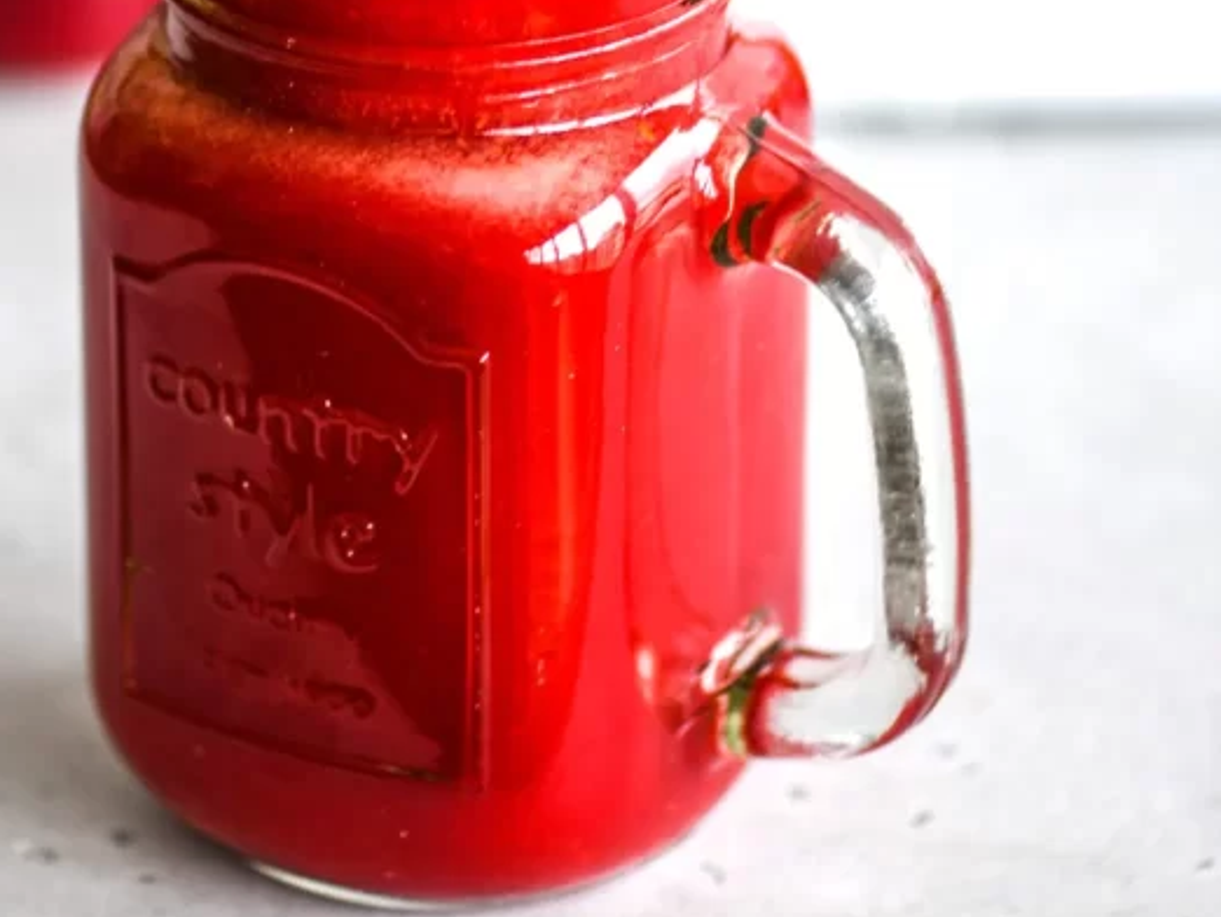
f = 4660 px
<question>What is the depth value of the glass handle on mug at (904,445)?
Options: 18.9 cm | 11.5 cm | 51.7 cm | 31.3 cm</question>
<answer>51.7 cm</answer>
